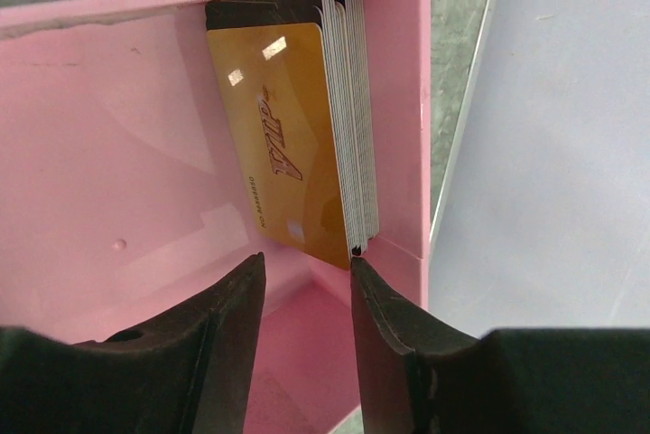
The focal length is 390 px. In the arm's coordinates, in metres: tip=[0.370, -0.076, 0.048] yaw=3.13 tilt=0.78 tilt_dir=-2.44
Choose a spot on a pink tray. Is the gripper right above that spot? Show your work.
Pink tray: at (95, 217)
Where the gripper would land: (264, 234)
Offset right in the picture ≈ -0.061 m
Offset up in the picture ≈ 0.021 m
Picture right, in the arm's axes = (cos(yaw), sin(yaw)) = (cos(3.13), sin(3.13)) = (-1.000, 0.012)
Picture up, in the arm's axes = (-sin(yaw), cos(yaw)) = (-0.012, -1.000)
Move = offset right · picture right + offset up · picture up = -0.061 · (-1.000, 0.012) + 0.021 · (-0.012, -1.000) = (0.061, -0.022) m
Goal = tip + move = (0.370, -0.076) + (0.061, -0.022) = (0.431, -0.098) m
Distance to move = √(0.061² + (-0.022)²) = 0.065 m
Lined up (within 0.02 m)? 0.065 ≥ 0.02, so no
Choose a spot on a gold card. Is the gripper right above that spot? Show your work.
Gold card: at (267, 58)
Where the gripper would land: (264, 234)
Offset right in the picture ≈ -0.008 m
Offset up in the picture ≈ 0.073 m
Picture right, in the arm's axes = (cos(yaw), sin(yaw)) = (cos(3.13), sin(3.13)) = (-1.000, 0.012)
Picture up, in the arm's axes = (-sin(yaw), cos(yaw)) = (-0.012, -1.000)
Move = offset right · picture right + offset up · picture up = -0.008 · (-1.000, 0.012) + 0.073 · (-0.012, -1.000) = (0.007, -0.073) m
Goal = tip + move = (0.370, -0.076) + (0.007, -0.073) = (0.377, -0.149) m
Distance to move = √(0.007² + (-0.073)²) = 0.073 m
Lined up (within 0.02 m)? 0.073 ≥ 0.02, so no
